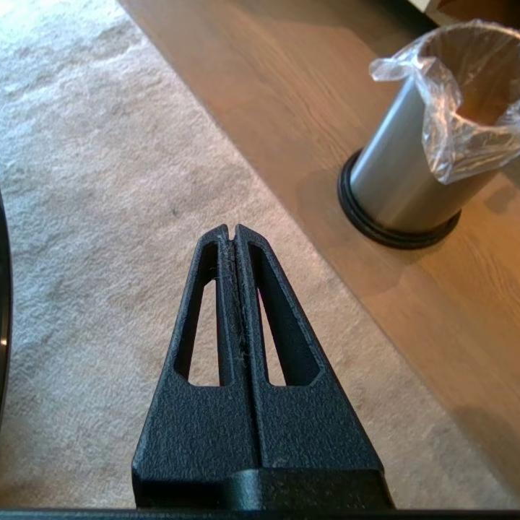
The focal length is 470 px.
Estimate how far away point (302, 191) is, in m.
0.903
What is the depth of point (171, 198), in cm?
88.5
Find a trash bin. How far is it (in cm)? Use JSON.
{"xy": [487, 89], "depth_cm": 70.6}
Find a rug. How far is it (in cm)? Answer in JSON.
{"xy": [124, 174], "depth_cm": 90.6}
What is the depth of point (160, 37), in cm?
106.9
